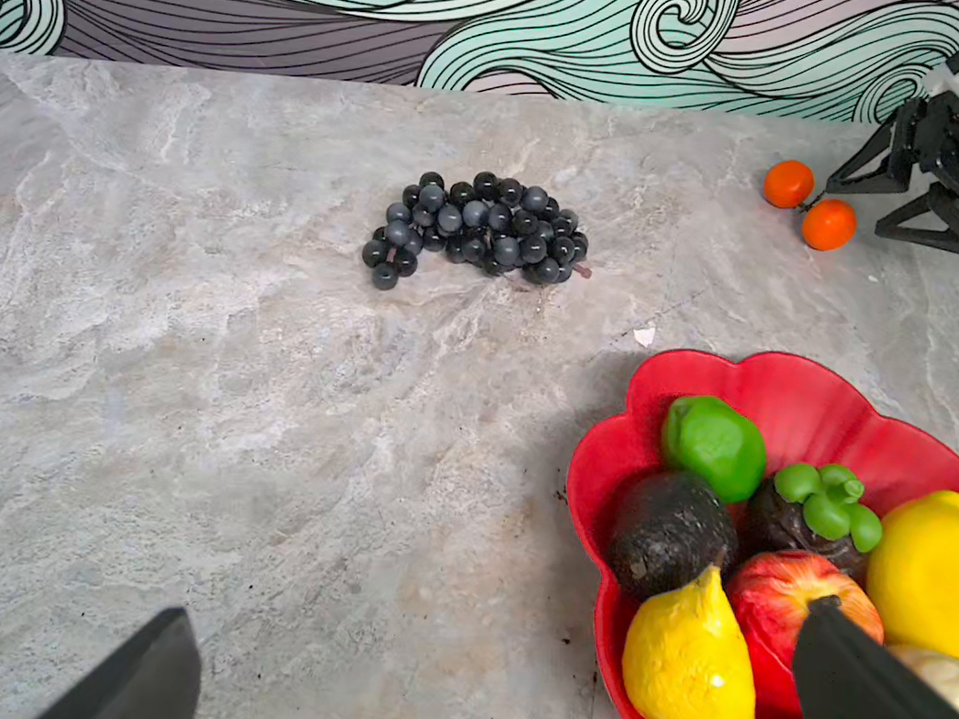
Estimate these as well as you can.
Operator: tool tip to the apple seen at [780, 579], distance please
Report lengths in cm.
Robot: Approximately 23.5 cm.
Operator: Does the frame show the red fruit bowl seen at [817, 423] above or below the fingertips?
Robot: Above.
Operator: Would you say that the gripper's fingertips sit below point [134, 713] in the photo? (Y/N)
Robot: N.
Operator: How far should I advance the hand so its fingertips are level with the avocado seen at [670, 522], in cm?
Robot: Approximately 14.5 cm.
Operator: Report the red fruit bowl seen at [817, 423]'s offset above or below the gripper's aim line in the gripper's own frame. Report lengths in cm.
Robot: 16.1 cm down.
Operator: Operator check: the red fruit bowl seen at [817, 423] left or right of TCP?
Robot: Right.
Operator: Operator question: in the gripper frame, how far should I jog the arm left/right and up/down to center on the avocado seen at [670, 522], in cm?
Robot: 8.3 cm to the right and 13.5 cm down.
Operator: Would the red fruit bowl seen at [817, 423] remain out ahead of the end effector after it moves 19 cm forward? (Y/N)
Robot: Y.
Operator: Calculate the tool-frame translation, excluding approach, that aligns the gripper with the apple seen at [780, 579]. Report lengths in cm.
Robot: 13.0 cm to the right and 14.9 cm down.
